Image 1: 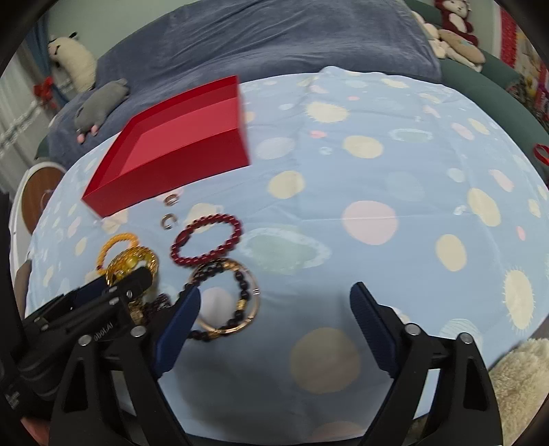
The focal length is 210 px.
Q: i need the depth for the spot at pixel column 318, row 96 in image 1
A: 11.6 inches
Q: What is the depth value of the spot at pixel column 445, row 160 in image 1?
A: 7.3 inches
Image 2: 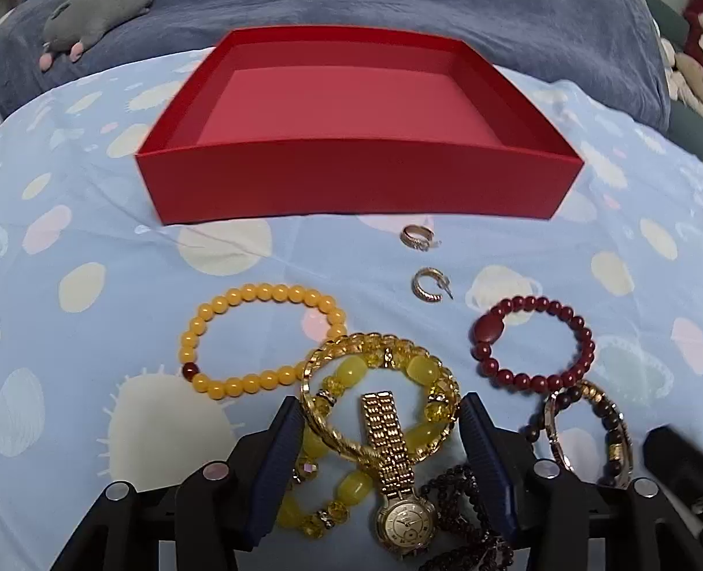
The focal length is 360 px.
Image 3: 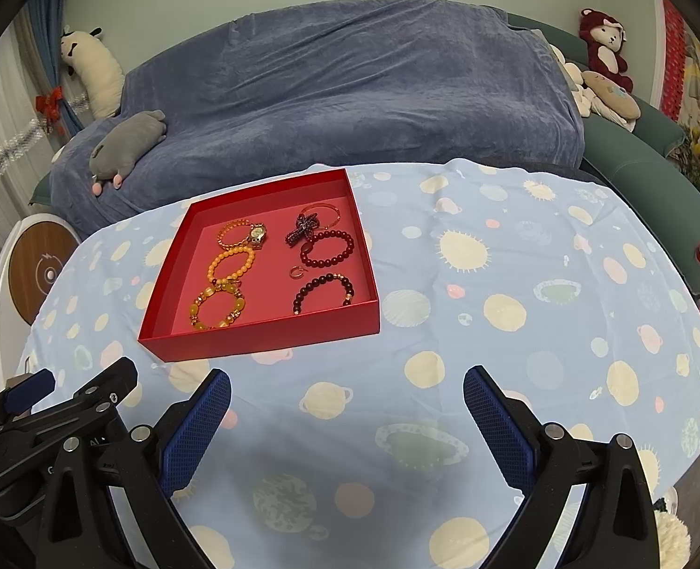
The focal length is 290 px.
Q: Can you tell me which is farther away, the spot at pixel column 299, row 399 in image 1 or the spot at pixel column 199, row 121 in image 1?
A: the spot at pixel column 199, row 121 in image 1
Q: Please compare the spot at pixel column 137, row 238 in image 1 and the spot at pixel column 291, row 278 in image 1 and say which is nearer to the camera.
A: the spot at pixel column 291, row 278 in image 1
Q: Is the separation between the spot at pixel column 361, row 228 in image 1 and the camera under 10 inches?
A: yes
